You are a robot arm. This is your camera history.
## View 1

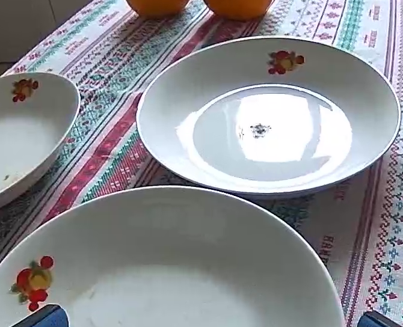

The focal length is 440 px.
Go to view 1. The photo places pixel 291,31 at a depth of 44.4 centimetres.
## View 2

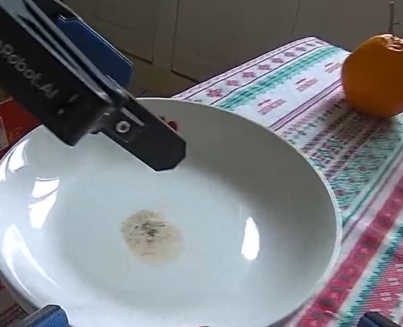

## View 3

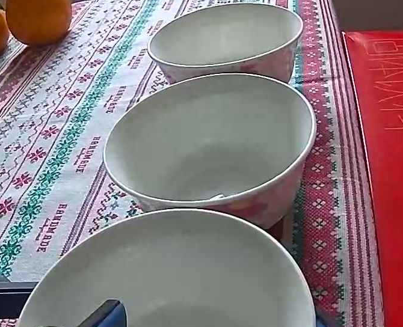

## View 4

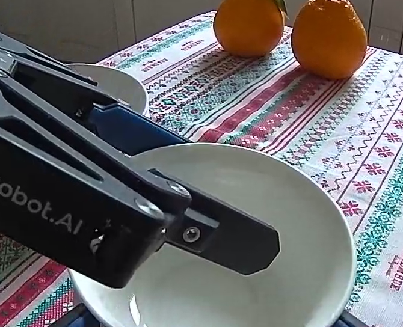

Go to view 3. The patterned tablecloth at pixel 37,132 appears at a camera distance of 36.0 centimetres.
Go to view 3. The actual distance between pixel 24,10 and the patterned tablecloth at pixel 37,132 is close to 20.0 centimetres.
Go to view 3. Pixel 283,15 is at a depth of 32.1 centimetres.
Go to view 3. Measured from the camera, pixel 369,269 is 20.2 centimetres away.
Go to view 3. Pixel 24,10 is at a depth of 47.1 centimetres.
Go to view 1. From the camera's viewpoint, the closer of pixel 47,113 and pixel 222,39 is pixel 47,113.
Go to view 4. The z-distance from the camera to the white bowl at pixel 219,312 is 16.7 centimetres.
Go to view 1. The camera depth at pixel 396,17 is 45.4 centimetres.
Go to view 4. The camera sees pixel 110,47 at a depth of 151.9 centimetres.
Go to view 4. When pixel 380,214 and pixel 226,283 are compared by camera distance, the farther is pixel 380,214.
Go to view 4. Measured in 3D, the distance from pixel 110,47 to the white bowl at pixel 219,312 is 146.7 centimetres.
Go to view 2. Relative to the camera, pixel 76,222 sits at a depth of 23.5 centimetres.
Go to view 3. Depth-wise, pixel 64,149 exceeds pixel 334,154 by 6.7 centimetres.
